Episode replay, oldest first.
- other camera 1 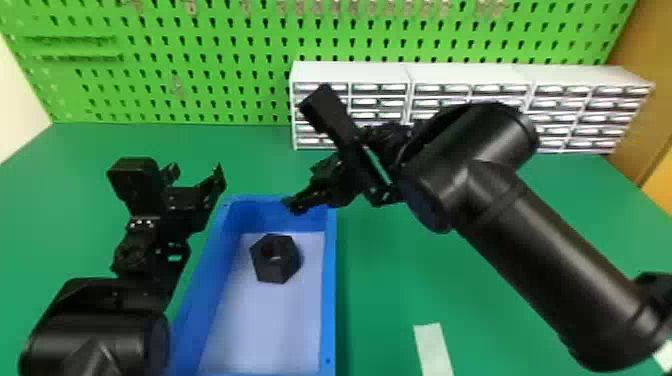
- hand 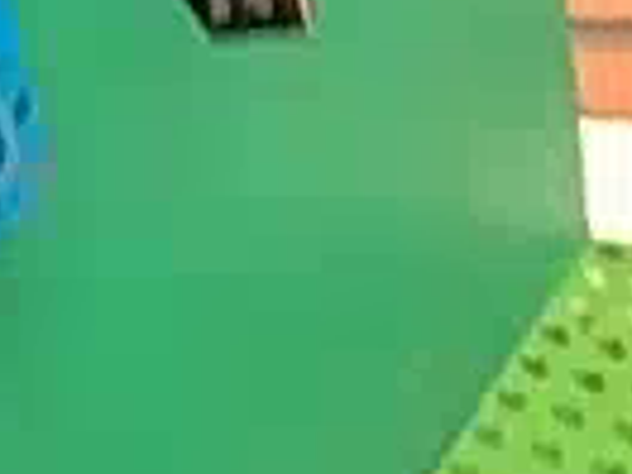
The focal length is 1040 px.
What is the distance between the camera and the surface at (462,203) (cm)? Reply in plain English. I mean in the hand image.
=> The picture puts the surface at (462,203) at a depth of 88.7cm.
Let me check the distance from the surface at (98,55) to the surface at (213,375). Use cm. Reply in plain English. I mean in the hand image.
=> The distance of the surface at (98,55) from the surface at (213,375) is about 21.6cm.
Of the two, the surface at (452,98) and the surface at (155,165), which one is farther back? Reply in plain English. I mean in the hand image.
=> Of the surface at (452,98) and the surface at (155,165), the one farther from the camera is the surface at (452,98).
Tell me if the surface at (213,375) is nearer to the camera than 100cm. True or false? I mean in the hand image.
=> True
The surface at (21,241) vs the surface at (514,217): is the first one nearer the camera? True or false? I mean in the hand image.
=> True
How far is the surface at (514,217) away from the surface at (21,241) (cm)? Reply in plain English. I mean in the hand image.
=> As the crow flies, the surface at (514,217) to the surface at (21,241) is 58.4cm.
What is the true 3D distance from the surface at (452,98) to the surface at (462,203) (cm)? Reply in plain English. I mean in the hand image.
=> The surface at (452,98) and the surface at (462,203) sit about 9.1cm from each other.
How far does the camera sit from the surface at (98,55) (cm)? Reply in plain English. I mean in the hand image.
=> The distance between the camera and the surface at (98,55) comes out to 51.3cm.
